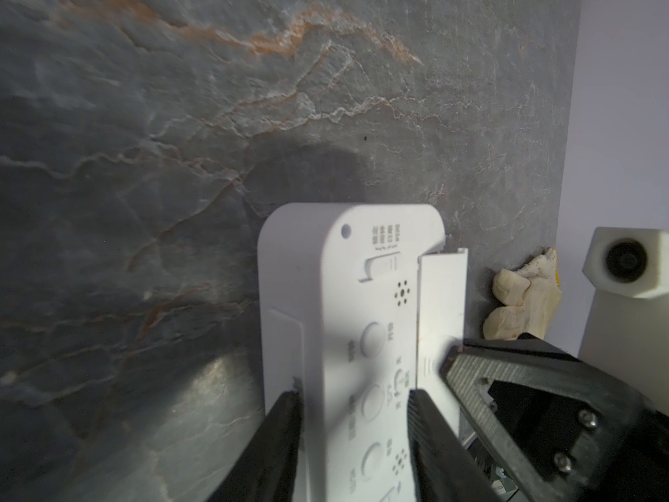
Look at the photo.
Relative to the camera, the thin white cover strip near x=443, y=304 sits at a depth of 12.3cm.
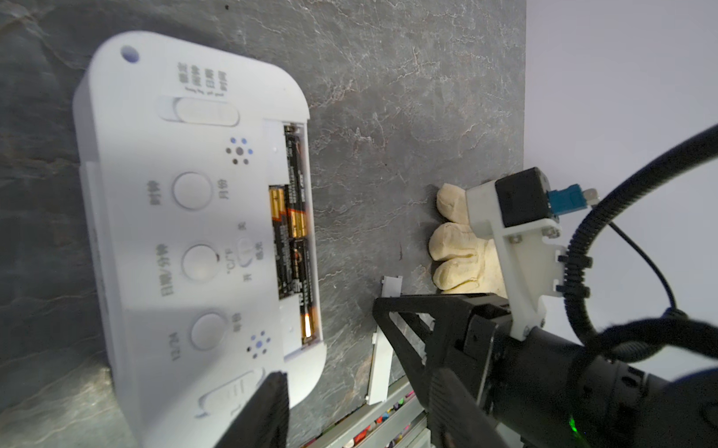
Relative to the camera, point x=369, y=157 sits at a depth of 23.1cm.
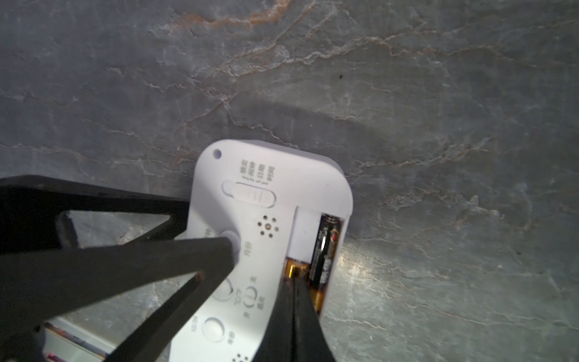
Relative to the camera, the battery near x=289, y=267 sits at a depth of 9.6cm.
